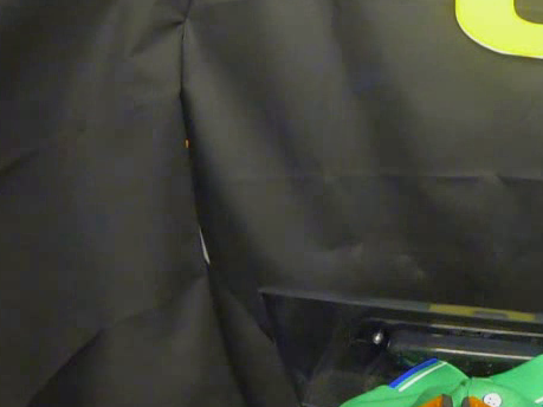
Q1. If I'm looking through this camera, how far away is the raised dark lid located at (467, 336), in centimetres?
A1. In camera coordinates, the raised dark lid located at (467, 336) has a depth of 24.4 centimetres.

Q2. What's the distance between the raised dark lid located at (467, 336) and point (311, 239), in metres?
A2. In the real scene, the raised dark lid located at (467, 336) and point (311, 239) are separated by 0.503 metres, point to point.

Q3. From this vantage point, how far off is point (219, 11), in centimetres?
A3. The range from the camera to point (219, 11) is 63.4 centimetres.

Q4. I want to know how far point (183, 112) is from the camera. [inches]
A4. Point (183, 112) has a depth from the camera of 26.9 inches.

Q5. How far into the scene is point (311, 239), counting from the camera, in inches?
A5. Point (311, 239) appears at a camera distance of 29.2 inches.

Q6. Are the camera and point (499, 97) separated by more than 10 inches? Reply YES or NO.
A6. YES

